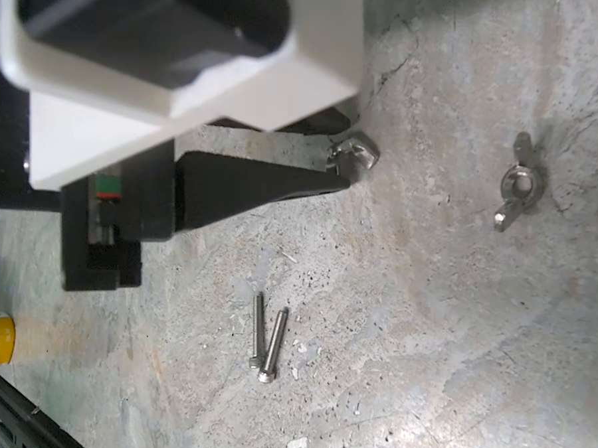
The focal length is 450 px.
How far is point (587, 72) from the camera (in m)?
0.136
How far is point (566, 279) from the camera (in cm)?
14.0
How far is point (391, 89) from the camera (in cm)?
18.3
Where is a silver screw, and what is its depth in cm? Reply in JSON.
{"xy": [279, 328], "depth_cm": 22.2}
